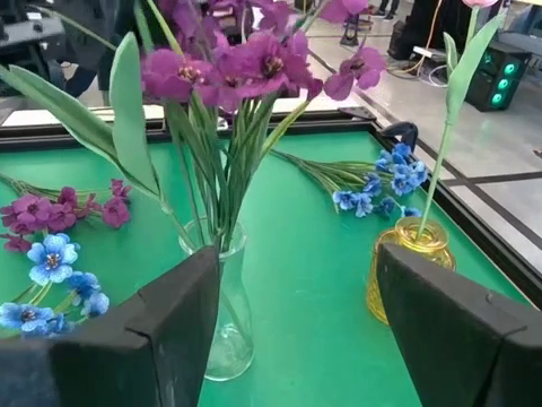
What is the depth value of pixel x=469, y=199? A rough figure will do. 199 centimetres
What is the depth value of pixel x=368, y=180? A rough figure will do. 53 centimetres
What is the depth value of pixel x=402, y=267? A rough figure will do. 9 centimetres
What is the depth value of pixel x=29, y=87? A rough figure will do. 16 centimetres
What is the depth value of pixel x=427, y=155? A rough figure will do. 238 centimetres
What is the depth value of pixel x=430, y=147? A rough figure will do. 247 centimetres
